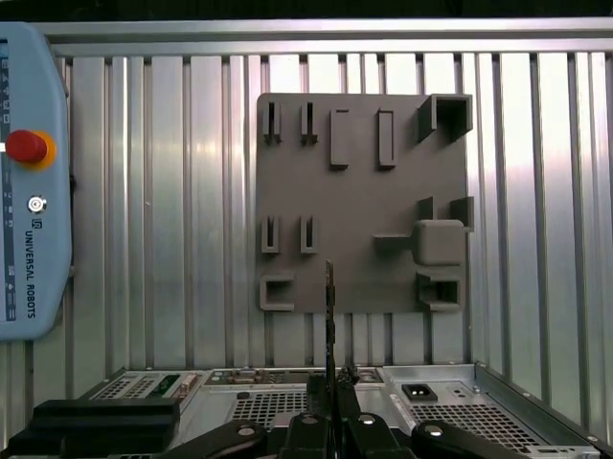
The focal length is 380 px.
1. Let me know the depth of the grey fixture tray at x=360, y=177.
37 cm, roughly.
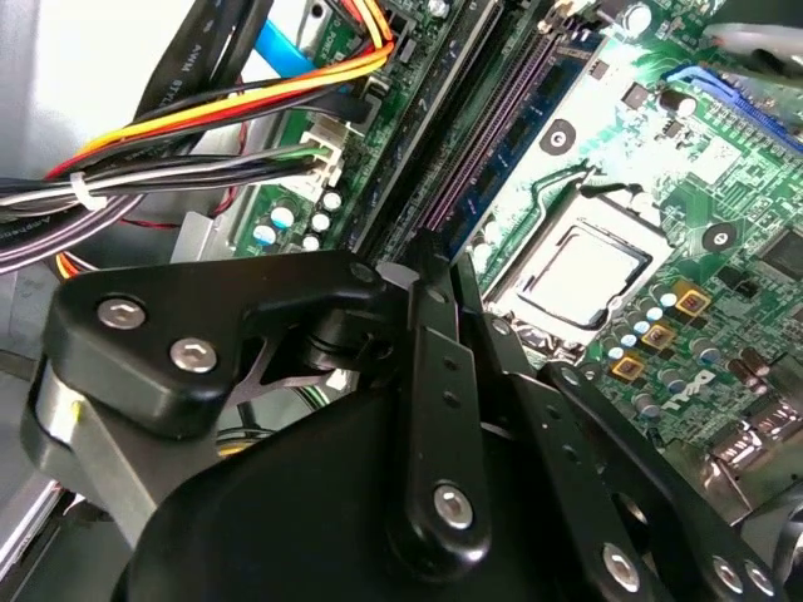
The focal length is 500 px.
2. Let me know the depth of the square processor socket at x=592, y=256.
18 cm, roughly.
